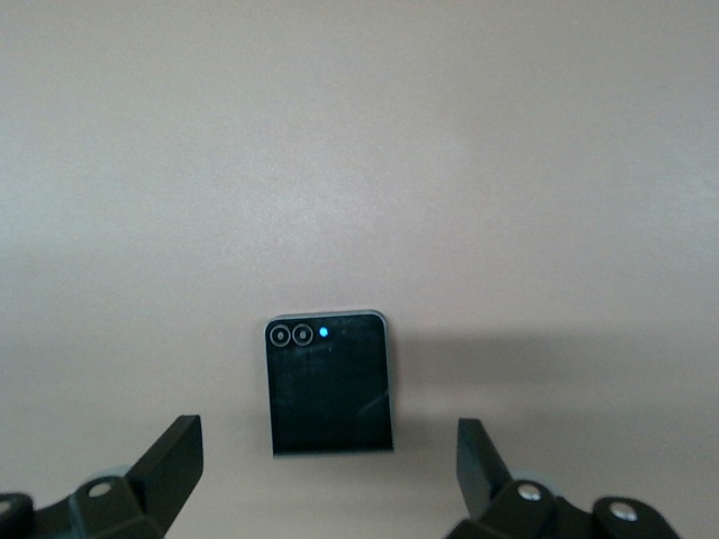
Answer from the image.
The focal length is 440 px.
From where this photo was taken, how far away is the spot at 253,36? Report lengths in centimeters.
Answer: about 27.1 centimeters
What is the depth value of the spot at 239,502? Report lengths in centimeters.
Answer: about 27.0 centimeters
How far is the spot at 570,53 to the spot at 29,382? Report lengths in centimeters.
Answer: about 39.7 centimeters
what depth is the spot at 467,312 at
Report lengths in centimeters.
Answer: about 26.3 centimeters
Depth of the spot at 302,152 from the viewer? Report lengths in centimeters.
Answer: about 26.9 centimeters
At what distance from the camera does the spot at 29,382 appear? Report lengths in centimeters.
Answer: about 27.8 centimeters
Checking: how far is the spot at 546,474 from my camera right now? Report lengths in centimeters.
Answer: about 25.9 centimeters
